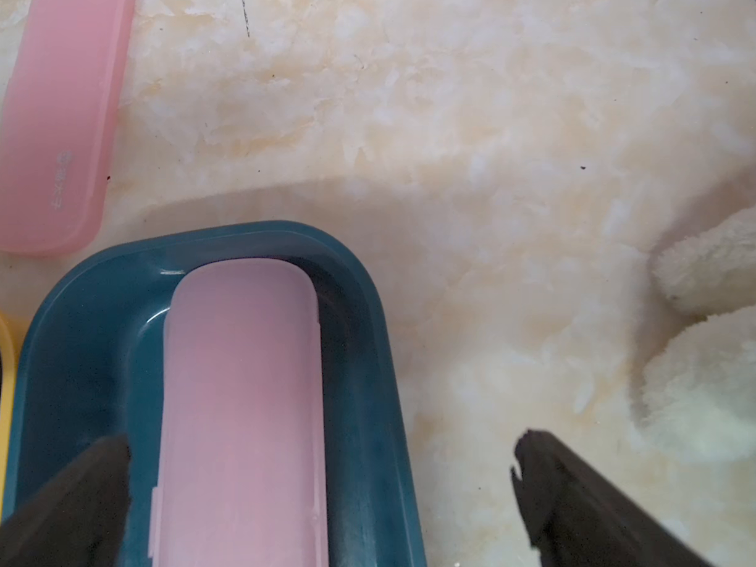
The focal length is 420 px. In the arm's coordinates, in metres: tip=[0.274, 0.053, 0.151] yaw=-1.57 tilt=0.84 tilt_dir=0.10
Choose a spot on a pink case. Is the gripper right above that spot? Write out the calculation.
Pink case: at (238, 511)
Going straight down, the gripper lands at: (353, 438)
Error right in the picture: about -0.053 m
Error up in the picture: about -0.027 m
Picture right, in the arm's axes = (cos(yaw), sin(yaw)) = (cos(-1.57), sin(-1.57)) = (0.001, -1.000)
Picture up, in the arm's axes = (-sin(yaw), cos(yaw)) = (1.000, 0.001)
Move = error right * picture right + error up * picture up = -0.053 * (0.001, -1.000) + (-0.027) * (1.000, 0.001) = (-0.027, 0.053) m
New position = tip + move = (0.274, 0.053) + (-0.027, 0.053) = (0.247, 0.106) m
Length of the move = sqrt((-0.027)^2 + 0.053^2) = 0.059 m
Lined up (within 0.02 m)? 0.059 >= 0.02, so no
